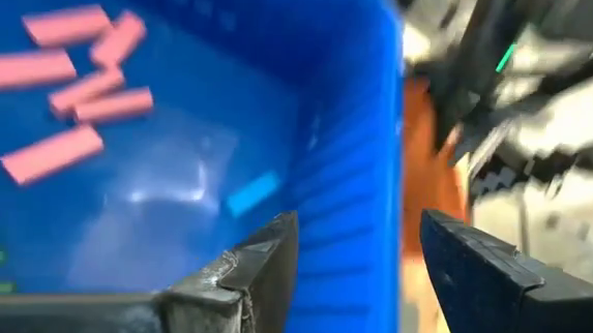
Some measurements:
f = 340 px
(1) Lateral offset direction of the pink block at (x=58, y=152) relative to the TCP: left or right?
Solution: left
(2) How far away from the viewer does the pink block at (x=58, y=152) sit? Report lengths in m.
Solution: 0.310 m
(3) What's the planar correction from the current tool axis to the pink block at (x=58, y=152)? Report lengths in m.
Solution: left: 0.269 m, down: 0.038 m
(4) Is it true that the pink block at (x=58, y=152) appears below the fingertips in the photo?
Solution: no
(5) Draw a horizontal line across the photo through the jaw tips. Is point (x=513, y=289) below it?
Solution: yes
